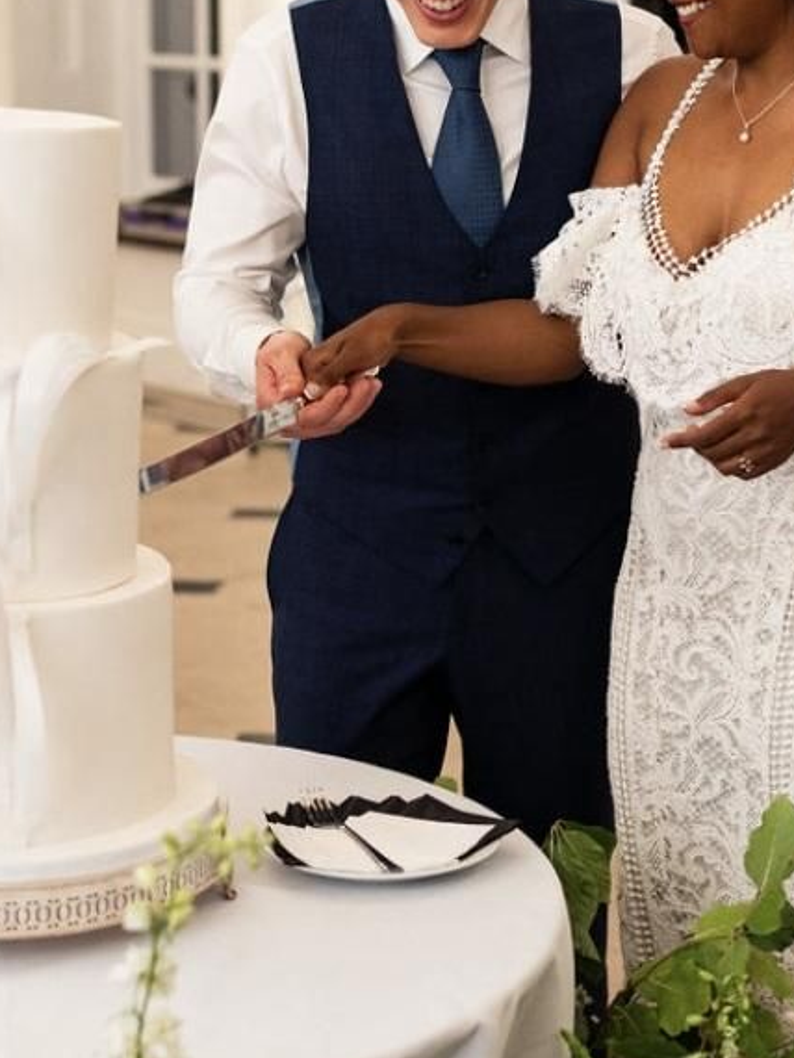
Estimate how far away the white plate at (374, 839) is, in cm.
210.0
